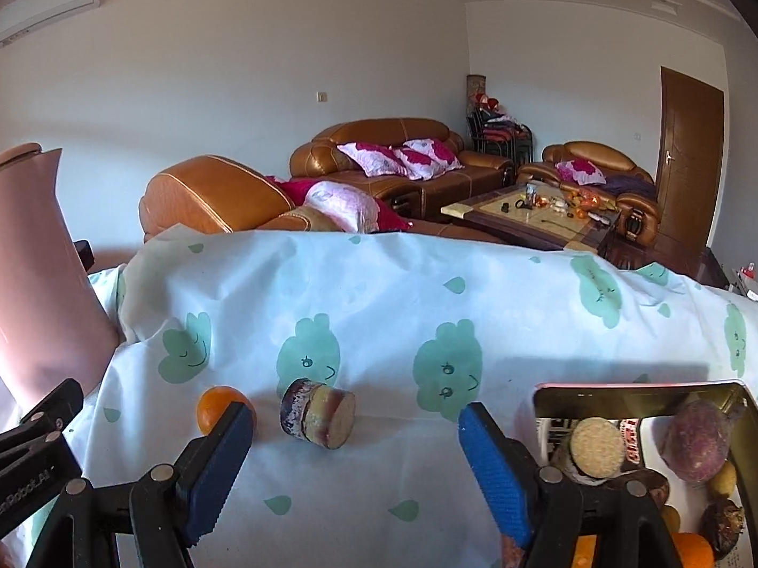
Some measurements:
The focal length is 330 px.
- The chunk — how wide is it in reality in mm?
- 41 mm or so.
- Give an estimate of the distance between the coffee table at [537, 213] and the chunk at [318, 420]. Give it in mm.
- Just about 1705 mm.
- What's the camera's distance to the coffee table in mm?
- Roughly 1439 mm.
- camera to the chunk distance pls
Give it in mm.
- Its depth is about 158 mm.
